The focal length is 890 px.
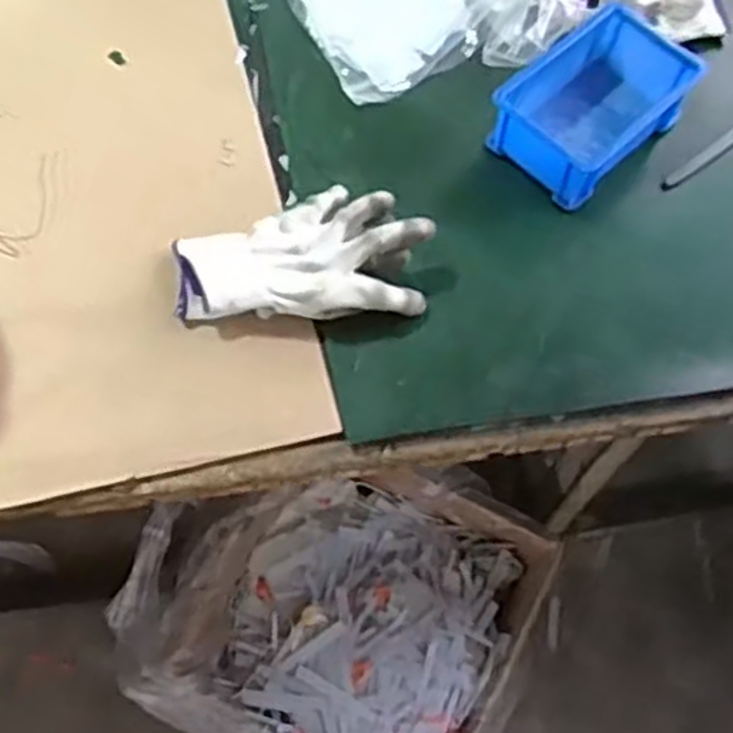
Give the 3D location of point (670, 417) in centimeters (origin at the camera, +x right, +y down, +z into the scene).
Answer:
(21.0, 3.5, 62.1)

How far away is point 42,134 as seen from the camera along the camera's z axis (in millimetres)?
702

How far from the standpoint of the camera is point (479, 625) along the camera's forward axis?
1066 mm

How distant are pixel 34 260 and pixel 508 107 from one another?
366 mm

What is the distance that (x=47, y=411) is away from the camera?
59.3 centimetres

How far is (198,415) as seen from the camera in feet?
1.96

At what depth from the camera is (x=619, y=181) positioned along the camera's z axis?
69.8 cm

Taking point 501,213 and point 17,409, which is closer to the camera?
point 17,409

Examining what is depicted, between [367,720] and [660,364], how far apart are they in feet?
1.96

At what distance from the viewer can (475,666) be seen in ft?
3.44

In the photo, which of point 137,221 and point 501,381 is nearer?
point 501,381

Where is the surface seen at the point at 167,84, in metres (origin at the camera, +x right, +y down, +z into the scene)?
(-0.161, -0.227, 0.721)

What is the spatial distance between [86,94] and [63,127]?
0.113 feet

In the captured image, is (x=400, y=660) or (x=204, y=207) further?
(x=400, y=660)

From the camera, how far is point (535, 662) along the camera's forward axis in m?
1.15

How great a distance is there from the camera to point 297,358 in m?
0.63

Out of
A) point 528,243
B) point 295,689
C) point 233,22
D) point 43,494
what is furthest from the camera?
point 295,689

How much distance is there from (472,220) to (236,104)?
21.2 cm

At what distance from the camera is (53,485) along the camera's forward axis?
57.1 cm

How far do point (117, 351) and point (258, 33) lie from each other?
0.31 metres

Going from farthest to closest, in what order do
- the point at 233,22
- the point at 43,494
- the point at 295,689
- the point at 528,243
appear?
1. the point at 295,689
2. the point at 233,22
3. the point at 528,243
4. the point at 43,494

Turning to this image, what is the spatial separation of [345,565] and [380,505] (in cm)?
9.3

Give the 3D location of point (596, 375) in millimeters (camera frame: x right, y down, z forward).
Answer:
(158, 7, 619)
